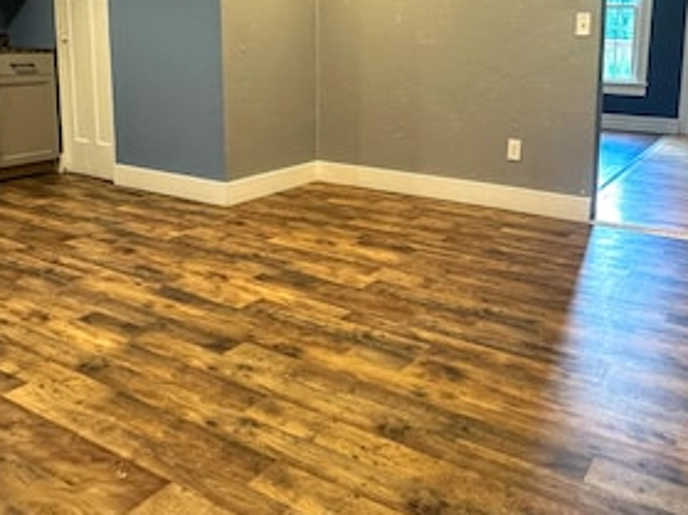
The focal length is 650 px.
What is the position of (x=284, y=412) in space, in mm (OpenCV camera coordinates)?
(-153, 440, 2165)

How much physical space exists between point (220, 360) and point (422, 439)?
2.72 ft

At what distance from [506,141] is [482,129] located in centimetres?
18

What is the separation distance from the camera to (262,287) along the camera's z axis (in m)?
3.07

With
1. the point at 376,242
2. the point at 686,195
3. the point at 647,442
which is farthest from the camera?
the point at 686,195

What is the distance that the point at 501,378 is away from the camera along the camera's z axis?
2.25 metres

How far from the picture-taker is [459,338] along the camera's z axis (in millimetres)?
2531

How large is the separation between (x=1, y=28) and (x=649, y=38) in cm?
618

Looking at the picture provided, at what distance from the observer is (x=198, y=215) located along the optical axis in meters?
4.16

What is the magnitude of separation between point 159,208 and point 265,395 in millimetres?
2393

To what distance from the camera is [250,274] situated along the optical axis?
3.22 metres

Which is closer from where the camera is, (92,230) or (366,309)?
(366,309)

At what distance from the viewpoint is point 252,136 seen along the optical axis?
436 centimetres

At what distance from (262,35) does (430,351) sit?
2.64 metres

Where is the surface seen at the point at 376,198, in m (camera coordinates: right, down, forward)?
(0.24, -0.43, 4.42)

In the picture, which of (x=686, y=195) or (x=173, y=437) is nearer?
(x=173, y=437)

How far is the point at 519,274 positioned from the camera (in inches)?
121

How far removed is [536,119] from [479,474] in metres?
2.53

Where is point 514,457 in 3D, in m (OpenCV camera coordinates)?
(0.48, 0.53, 1.89)

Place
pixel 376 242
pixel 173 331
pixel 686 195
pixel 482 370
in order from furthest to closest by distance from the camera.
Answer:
1. pixel 686 195
2. pixel 376 242
3. pixel 173 331
4. pixel 482 370

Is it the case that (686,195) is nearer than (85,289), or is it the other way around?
(85,289)

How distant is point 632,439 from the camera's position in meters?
1.90

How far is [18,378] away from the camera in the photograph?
2440mm
